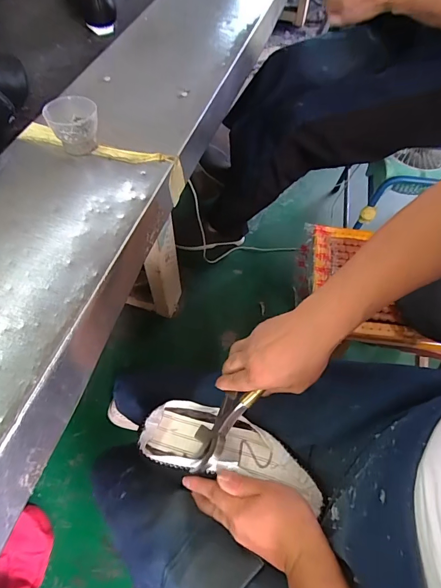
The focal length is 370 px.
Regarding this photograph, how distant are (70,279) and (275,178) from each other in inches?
26.50

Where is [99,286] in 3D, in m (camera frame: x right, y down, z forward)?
(-0.124, -0.008, 0.382)

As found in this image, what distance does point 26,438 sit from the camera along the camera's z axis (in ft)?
1.03

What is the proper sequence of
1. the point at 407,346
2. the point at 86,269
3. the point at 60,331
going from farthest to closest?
the point at 407,346
the point at 86,269
the point at 60,331

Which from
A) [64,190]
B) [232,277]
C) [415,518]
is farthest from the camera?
[232,277]

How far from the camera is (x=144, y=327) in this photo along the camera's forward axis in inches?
42.37

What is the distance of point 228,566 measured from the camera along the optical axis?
38.4cm

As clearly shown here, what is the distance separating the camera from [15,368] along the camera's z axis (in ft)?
1.11

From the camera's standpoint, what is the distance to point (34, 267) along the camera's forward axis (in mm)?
396

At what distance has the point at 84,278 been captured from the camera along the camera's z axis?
38.9 cm

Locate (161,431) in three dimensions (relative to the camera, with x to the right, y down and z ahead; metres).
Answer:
(-0.072, 0.169, 0.453)

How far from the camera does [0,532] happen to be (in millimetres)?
295

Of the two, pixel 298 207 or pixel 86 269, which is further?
pixel 298 207

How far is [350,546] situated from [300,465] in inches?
4.55

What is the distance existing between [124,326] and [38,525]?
19.77 inches

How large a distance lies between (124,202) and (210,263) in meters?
0.73

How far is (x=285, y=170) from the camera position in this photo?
0.91 meters

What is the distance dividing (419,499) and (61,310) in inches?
13.84

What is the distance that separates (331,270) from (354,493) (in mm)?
400

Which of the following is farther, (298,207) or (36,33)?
(298,207)

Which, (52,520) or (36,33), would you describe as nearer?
(36,33)

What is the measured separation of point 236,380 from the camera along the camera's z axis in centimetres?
42.4

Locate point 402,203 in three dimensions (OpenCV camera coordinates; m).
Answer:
(0.512, -0.255, 1.050)
